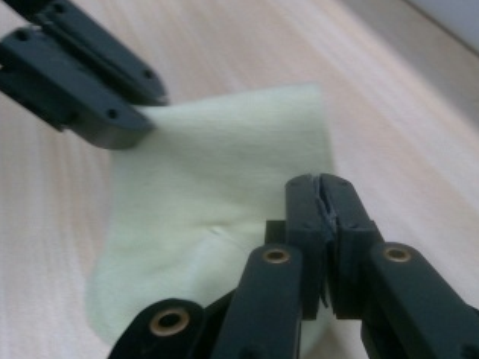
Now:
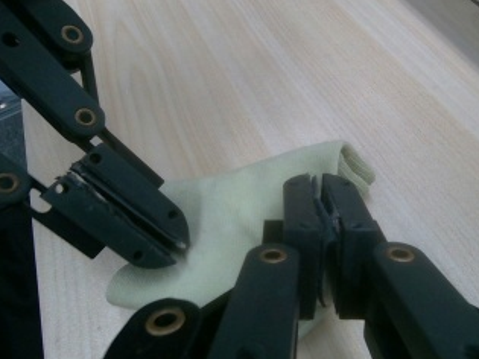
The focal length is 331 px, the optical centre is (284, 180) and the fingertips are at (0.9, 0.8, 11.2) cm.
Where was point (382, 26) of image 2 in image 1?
[342, 53]
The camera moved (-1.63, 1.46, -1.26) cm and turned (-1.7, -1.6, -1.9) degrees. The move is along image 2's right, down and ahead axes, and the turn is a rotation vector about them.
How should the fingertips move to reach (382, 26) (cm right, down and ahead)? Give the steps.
In image 1: (342, 53)
Lens distortion: small
With the camera's turn undone = (342, 53) rotated by (1.7, 1.6, 1.9) degrees = (357, 43)
Shift in x = 357 − 382 = -25 px
Pixels from centre = 357 − 284 = 73 px
Depth = (focal length × move right − pixels from centre × move ahead) / shift = (331 × (-1.63) − 73 × (-1.26)) / (-25) = (-539.53 − (-91.98)) / (-25) = -447.55 / (-25) = 17.9 cm
Right of the camera = (x − centre x) × depth / focal length = (382 − 284) × 17.9 / 331 = 5.3 cm
Down from the camera = (y − centre y) × depth / focal length = (26 − 180) × 17.9 / 331 = -8.3 cm
Offset = (right, down, depth) − fingertips = (5.3, -8.3, 17.9) − (0.9, 0.8, 11.2) = (4.4, -9.1, 6.7) cm
Would closing now pinch that exact spot? no
